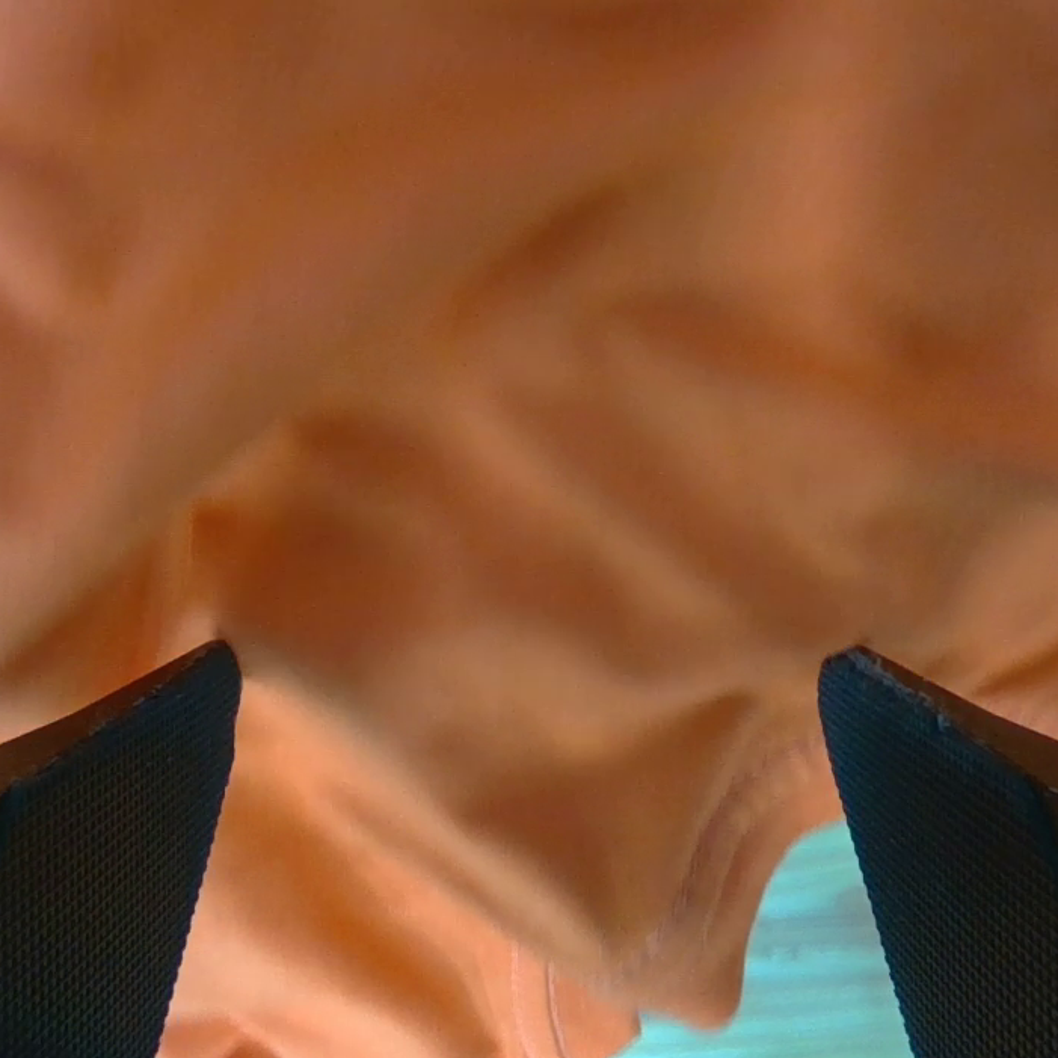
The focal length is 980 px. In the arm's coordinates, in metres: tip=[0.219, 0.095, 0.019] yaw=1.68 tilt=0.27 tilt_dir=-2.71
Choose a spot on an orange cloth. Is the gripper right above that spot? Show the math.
Orange cloth: pixel (547, 356)
Going straight down, the gripper lands at: (535, 650)
Error right in the picture ≈ 0.001 m
Error up in the picture ≈ 0.045 m
Picture right, in the arm's axes = (cos(yaw), sin(yaw)) = (cos(1.68), sin(1.68)) = (-0.109, 0.994)
Picture up, in the arm's axes = (-sin(yaw), cos(yaw)) = (-0.994, -0.109)
Move = error right · picture right + error up · picture up = 0.001 · (-0.109, 0.994) + 0.045 · (-0.994, -0.109) = (-0.045, -0.004) m
Target = tip + move = (0.219, 0.095) + (-0.045, -0.004) = (0.174, 0.091) m
Length of the move = √((-0.045)² + (-0.004)²) = 0.045 m
Lined up (within 0.02 m)? 0.045 ≥ 0.02, so no
